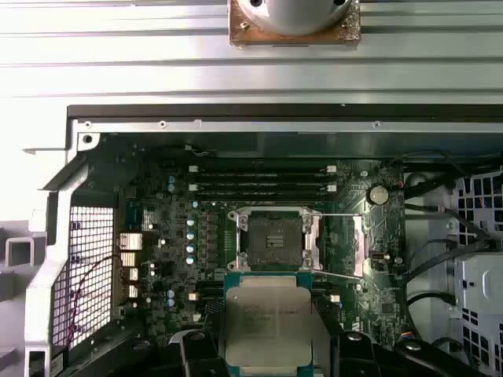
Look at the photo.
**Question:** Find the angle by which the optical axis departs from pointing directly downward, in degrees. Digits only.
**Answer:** 6

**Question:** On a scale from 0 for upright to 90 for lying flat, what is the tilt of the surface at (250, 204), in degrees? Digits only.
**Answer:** 88

